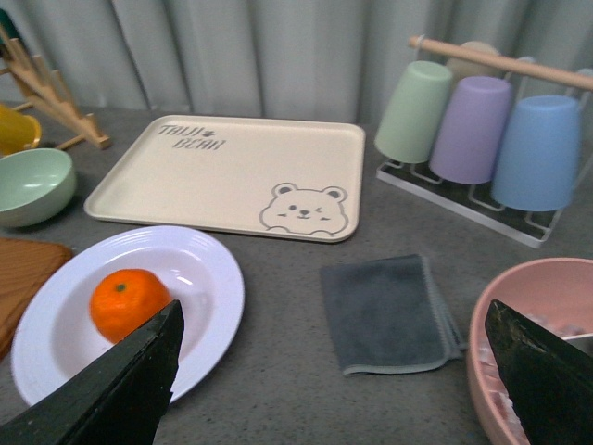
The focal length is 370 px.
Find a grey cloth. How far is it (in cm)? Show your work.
Pixel: (390, 320)
Opposite edges: (329, 324), (448, 309)
Apparent size = sqrt((448 - 329)**2 + (324 - 309)**2) = 120 px
Physical size ~ 12.1 cm
Distance = focal length * physical size / apparent size = 370 * 12.1 / 120 = 37.3 cm
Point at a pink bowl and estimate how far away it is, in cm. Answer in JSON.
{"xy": [550, 289], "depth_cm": 31.7}
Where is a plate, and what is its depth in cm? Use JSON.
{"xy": [58, 340], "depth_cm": 35.3}
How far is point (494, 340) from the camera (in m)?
0.10
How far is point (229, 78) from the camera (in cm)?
65.4
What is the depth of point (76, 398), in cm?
6.6
